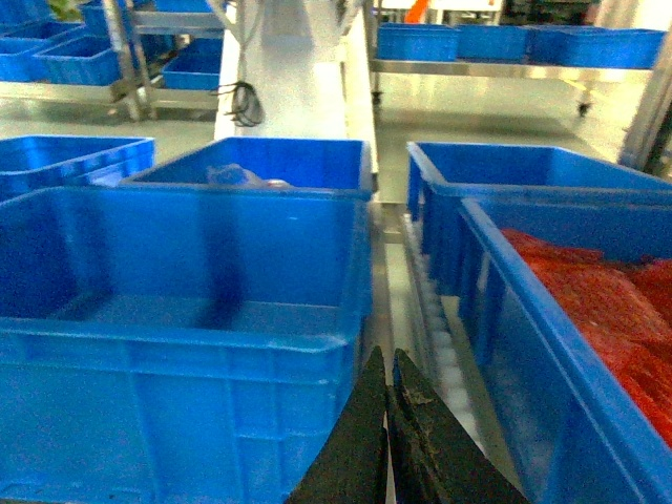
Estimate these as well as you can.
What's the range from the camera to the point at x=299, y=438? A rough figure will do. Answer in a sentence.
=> That's 28cm.
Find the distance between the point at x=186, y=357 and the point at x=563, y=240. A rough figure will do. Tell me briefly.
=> Approximately 49cm.
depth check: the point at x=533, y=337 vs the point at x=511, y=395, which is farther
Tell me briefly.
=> The point at x=511, y=395, I'd say.
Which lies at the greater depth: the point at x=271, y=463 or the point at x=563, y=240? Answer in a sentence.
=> I think the point at x=563, y=240.
